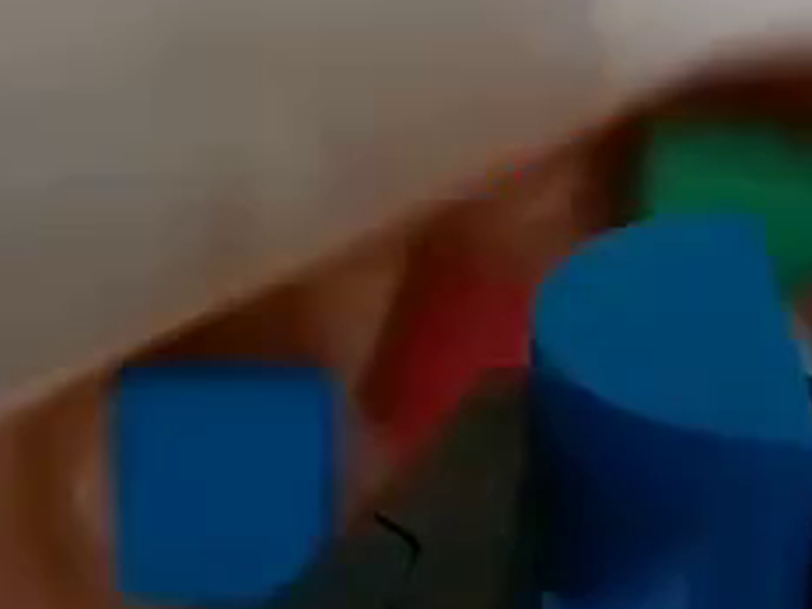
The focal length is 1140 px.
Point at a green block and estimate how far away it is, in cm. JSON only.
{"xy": [771, 173], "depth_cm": 16.2}
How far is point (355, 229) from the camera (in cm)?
18.0
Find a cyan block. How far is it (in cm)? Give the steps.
Position in the image: (218, 425)
Edge pixels: (113, 490), (337, 490)
Size in the image = 337 − 113 = 224 px
Actual size ≈ 3.0 cm
Depth = focal length × actual size ÷ size in the image = 1140 × 3.0 ÷ 224 = 15.3 cm
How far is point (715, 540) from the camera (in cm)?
8.2
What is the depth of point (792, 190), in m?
0.162
